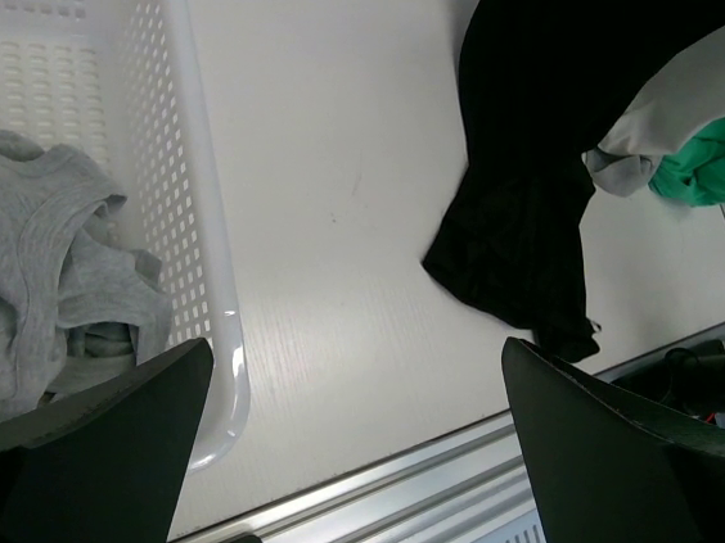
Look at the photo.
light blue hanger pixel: can't see any light blue hanger
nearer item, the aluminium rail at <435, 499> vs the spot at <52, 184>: the spot at <52, 184>
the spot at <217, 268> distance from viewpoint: 28cm
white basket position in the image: <203, 229>
